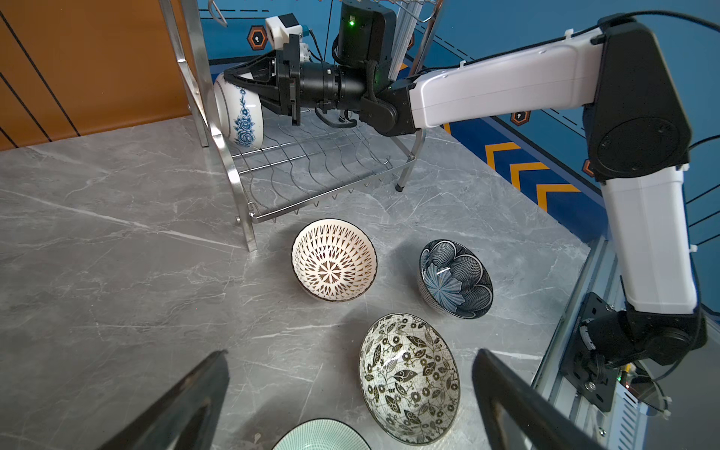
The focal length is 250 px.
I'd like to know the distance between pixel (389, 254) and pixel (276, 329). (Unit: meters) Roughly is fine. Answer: 0.20
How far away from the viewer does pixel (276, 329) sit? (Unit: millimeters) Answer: 314
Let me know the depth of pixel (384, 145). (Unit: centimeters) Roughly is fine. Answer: 60
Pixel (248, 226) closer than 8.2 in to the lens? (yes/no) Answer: No
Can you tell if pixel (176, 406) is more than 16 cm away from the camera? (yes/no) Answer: No
